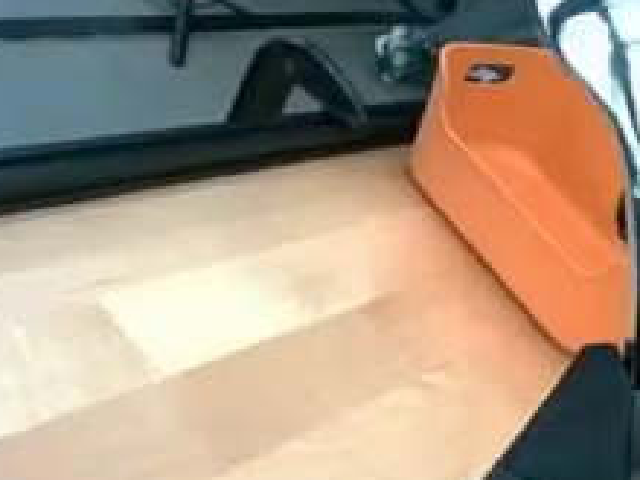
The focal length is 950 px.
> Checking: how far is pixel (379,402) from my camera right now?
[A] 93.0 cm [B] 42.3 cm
[B]
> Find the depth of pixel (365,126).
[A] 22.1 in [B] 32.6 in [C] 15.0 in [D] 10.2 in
[A]
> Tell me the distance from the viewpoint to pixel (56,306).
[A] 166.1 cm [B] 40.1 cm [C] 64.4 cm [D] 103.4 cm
[B]
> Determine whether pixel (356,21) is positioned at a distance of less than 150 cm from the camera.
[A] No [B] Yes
[A]
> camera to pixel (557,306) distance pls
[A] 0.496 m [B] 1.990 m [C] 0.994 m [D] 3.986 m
[A]
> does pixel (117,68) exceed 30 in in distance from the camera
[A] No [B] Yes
[B]
